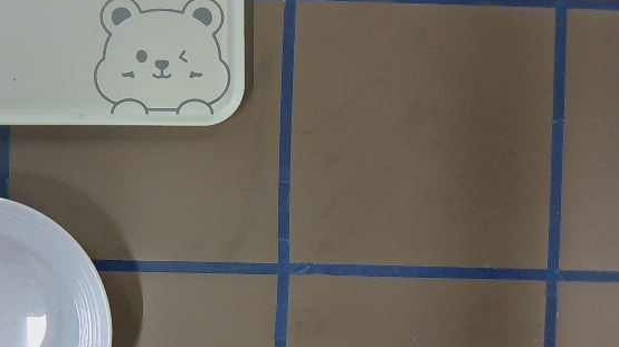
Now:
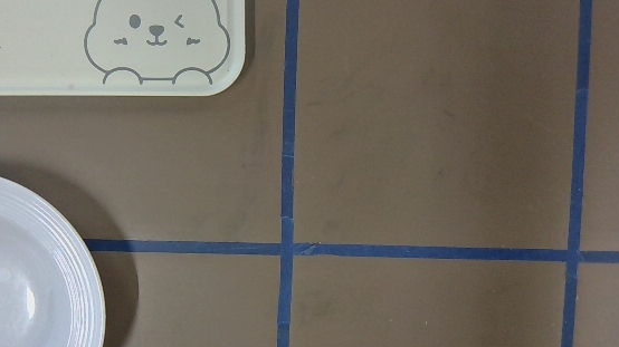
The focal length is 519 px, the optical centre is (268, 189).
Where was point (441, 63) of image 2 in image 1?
[427, 95]
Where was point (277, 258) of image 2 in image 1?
[274, 277]
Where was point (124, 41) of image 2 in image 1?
[131, 75]
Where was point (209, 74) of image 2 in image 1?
[211, 105]
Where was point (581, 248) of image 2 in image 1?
[560, 267]
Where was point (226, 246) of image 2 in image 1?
[226, 266]
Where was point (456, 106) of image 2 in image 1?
[441, 135]
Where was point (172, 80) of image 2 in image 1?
[176, 111]
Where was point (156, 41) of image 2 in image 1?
[162, 75]
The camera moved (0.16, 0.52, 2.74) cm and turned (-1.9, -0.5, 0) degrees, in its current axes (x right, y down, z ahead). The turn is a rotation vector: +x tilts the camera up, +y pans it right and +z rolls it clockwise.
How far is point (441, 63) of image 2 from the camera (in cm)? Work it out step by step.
Match in image 1: (427, 95)
Lens distortion: small
Corrected for the turn = (427, 95) rotated by (1.9, 0.5, 0) degrees = (433, 77)
Disparity in y = 77 - 63 = 14 px
Pixels from centre = 77 - 189 = -112 px
Depth = (focal length * move down - pixels from centre * move ahead) / disparity = (519 * 0.52 - (-112) * 2.74) / 14 = (269.88 - (-306.88)) / 14 = 576.76 / 14 = 41.2 cm
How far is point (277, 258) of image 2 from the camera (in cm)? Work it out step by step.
Match in image 1: (274, 277)
Lens distortion: small
Corrected for the turn = (274, 277) rotated by (1.9, 0.5, 0) degrees = (278, 259)
Disparity in x = 278 - 277 = 1 px, too small to triangulate
Depth ~ 42.8 cm
